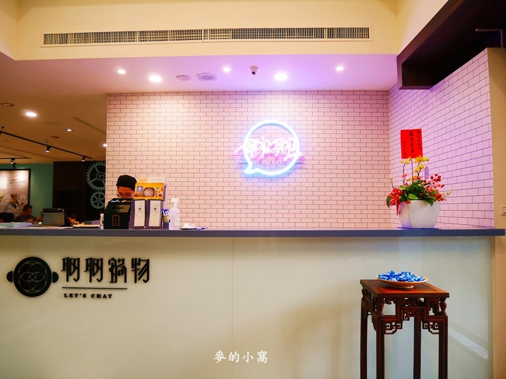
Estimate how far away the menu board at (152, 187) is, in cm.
267.0
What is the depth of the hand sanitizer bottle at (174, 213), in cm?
248.8
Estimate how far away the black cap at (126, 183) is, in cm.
316.5
